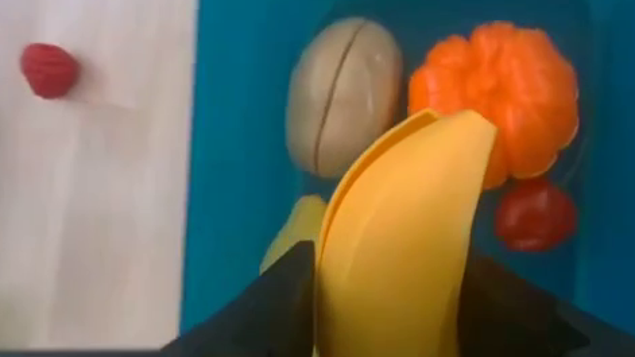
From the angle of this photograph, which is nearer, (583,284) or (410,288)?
(410,288)

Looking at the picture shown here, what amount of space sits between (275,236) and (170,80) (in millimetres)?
103

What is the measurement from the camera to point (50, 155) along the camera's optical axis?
0.245 metres

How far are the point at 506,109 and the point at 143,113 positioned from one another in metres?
0.172

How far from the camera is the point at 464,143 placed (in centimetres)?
8.1

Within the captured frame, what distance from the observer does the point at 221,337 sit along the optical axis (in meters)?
0.060

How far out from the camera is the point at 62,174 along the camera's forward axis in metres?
0.242

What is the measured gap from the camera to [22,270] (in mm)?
249

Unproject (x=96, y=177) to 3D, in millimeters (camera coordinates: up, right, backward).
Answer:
(0, -116, -234)

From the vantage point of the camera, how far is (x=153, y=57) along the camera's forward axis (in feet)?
0.735

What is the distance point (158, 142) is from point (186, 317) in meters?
0.113

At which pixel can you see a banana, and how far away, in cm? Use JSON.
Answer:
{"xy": [402, 279], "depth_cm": 7.7}

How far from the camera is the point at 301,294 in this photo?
7.8cm

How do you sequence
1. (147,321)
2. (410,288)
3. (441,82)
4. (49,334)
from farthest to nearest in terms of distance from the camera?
(49,334) → (147,321) → (441,82) → (410,288)

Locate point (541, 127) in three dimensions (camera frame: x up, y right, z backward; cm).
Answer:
(1.5, 6.5, -12.7)

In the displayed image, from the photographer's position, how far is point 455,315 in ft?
0.288

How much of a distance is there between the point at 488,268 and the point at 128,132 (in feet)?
0.645

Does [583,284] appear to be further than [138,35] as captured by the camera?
No
